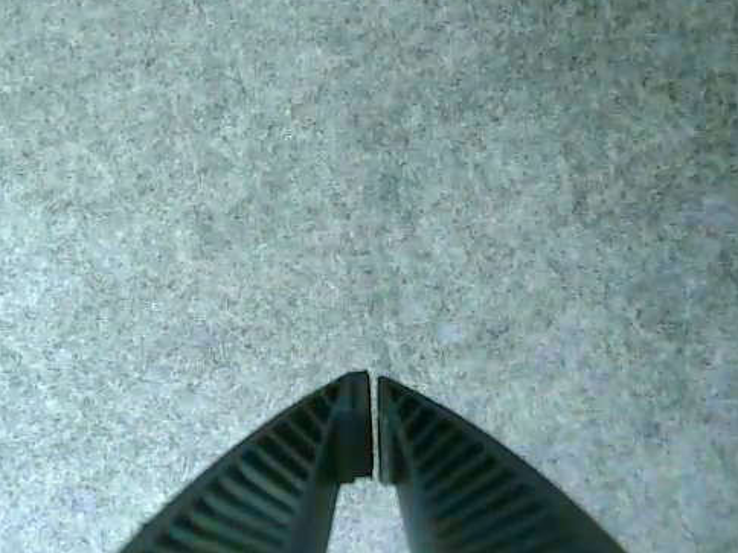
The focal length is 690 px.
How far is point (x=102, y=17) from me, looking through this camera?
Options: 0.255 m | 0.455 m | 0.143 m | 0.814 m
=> 0.255 m
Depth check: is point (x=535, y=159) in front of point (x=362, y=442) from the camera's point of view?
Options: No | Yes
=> No
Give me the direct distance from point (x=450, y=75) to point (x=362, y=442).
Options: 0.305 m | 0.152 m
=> 0.152 m
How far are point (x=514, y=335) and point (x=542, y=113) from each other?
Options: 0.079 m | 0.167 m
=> 0.079 m
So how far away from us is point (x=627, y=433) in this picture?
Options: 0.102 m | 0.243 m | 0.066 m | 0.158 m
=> 0.243 m
